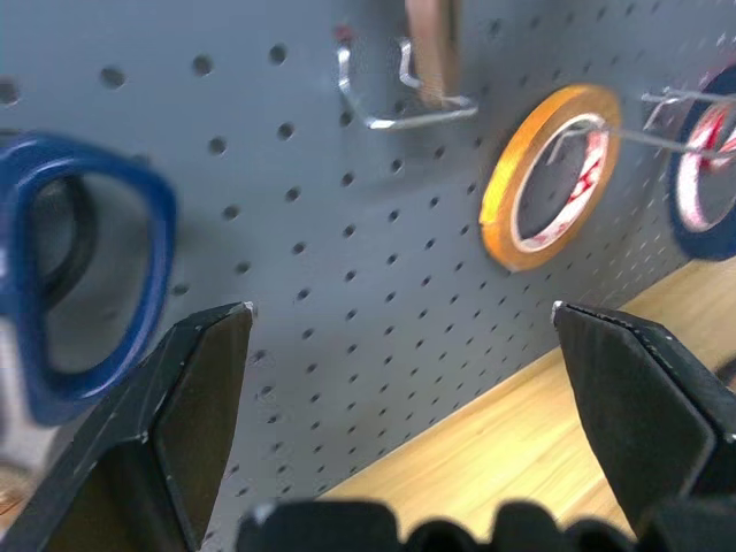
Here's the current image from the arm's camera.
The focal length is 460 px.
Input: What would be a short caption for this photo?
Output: Tape rolls hanging on a grey pegboard
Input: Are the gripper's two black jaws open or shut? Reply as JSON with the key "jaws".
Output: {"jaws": "open"}
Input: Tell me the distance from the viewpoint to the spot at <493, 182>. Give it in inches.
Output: About 9.2 inches.
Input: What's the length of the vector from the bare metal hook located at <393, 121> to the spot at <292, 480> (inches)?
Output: About 8.9 inches.
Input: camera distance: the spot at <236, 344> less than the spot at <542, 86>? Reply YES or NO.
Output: YES.
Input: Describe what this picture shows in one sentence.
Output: A gripper with two black jaws faces a grey pegboard where rolls of tape hang on metal hooks, with a blue-handled tool at the left and a light wooden surface below.
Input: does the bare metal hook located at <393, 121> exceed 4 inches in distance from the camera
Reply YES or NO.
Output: YES.
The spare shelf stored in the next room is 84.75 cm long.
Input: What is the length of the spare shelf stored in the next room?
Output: 84.75 cm
